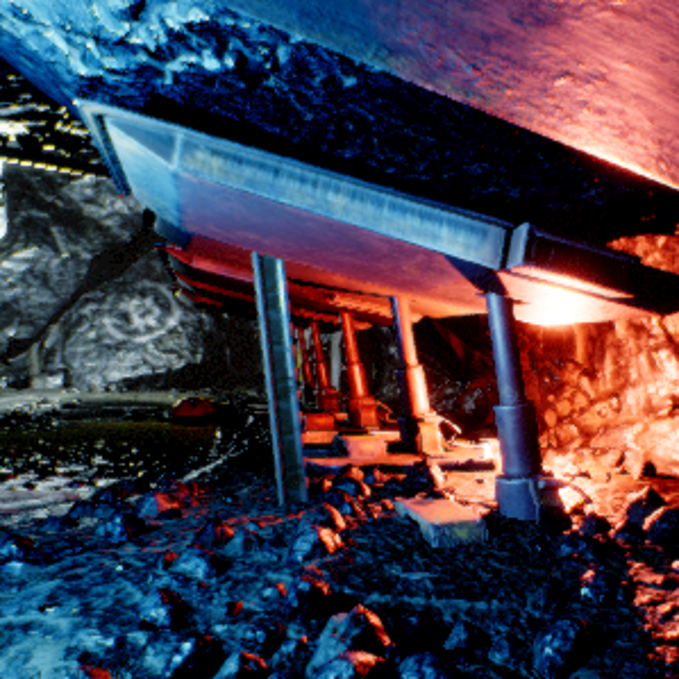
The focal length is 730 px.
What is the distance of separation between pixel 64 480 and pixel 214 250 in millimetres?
2555

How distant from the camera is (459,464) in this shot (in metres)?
6.25

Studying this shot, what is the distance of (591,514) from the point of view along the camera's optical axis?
3.96 m

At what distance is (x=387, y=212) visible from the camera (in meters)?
3.52

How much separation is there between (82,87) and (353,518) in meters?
2.71

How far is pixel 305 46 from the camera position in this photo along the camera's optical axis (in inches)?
102

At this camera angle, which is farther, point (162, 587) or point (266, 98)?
point (162, 587)

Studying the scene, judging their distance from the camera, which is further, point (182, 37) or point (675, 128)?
point (182, 37)

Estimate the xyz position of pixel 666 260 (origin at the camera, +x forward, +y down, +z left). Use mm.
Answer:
(5890, -676, -2799)

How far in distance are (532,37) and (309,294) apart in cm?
743

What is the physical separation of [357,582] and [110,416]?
42.7ft

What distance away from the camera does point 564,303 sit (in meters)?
4.15

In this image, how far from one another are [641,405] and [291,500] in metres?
3.54

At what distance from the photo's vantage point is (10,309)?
19534 mm

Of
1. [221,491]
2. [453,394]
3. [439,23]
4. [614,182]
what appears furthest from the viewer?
[453,394]

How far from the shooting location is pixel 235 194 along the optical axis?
3.54 metres

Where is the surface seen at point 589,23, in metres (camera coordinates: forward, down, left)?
(1.33, -0.57, -0.46)

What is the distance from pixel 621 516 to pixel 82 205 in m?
18.3

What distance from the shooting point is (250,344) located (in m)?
20.7

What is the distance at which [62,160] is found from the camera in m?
13.2

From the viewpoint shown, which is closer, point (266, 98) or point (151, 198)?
point (266, 98)

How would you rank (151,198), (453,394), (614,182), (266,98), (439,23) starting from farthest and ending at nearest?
(453,394) → (151,198) → (266,98) → (614,182) → (439,23)

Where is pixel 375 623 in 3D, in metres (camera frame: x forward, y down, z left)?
(2.91, 1.18, -0.16)
